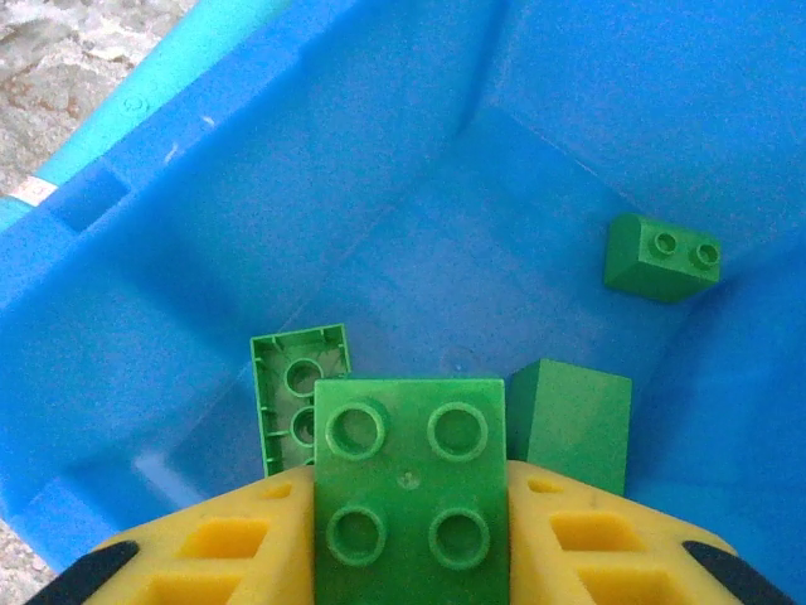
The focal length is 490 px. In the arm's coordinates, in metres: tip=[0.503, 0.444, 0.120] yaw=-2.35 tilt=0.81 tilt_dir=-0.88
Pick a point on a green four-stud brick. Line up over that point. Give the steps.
Green four-stud brick: at (409, 485)
Going straight down, the gripper lands at: (410, 489)
Offset right in the picture ≈ -0.002 m
Offset up in the picture ≈ 0.001 m
Picture right, in the arm's axes = (cos(yaw), sin(yaw)) = (cos(-2.35), sin(-2.35)) = (-0.703, -0.711)
Picture up, in the arm's axes = (-sin(yaw), cos(yaw)) = (0.711, -0.703)
Move = offset right × picture right + offset up × picture up = -0.002 × (-0.703, -0.711) + 0.001 × (0.711, -0.703) = (0.002, 0.001) m
Target = tip + move = (0.503, 0.444) + (0.002, 0.001) = (0.505, 0.445) m
Length of the move = √(0.002² + 0.001²) = 0.002 m
Already lined up (within 0.02 m)? 0.002 < 0.02, so yes
